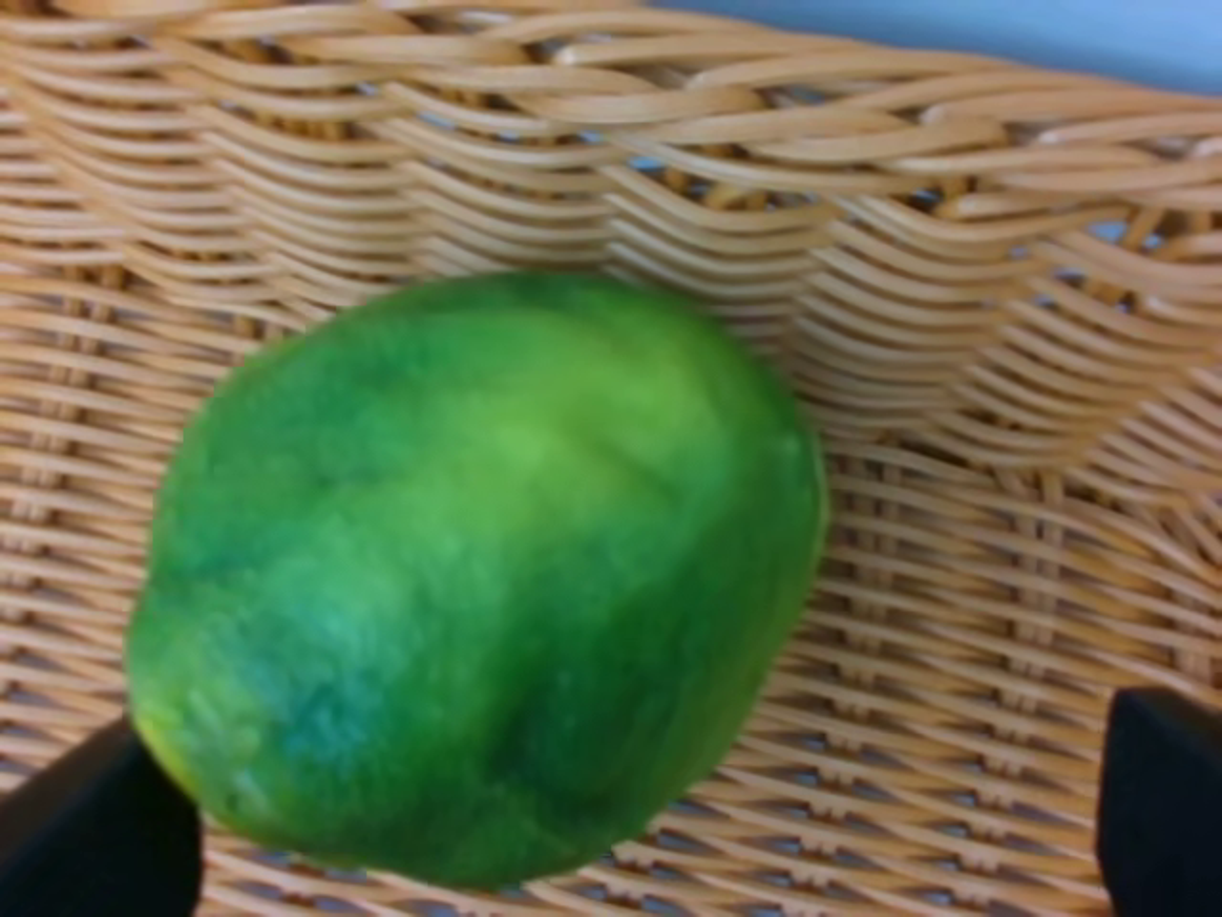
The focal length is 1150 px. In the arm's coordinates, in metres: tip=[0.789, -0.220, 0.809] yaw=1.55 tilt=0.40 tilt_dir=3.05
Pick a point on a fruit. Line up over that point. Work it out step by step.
Fruit: pixel (478, 572)
Where the gripper would land: (654, 762)
Offset right in the picture ≈ -0.016 m
Offset up in the picture ≈ 0.021 m
Picture right, in the arm's axes = (cos(yaw), sin(yaw)) = (cos(1.55), sin(1.55)) = (0.021, 1.000)
Picture up, in the arm's axes = (-sin(yaw), cos(yaw)) = (-1.000, 0.021)
Move = offset right · picture right + offset up · picture up = -0.016 · (0.021, 1.000) + 0.021 · (-1.000, 0.021) = (-0.021, -0.016) m
New position = tip + move = (0.789, -0.220) + (-0.021, -0.016) = (0.768, -0.236) m
Length of the move = √((-0.021)² + (-0.016)²) = 0.026 m
Already lined up (within 0.02 m)? 0.026 ≥ 0.02, so no
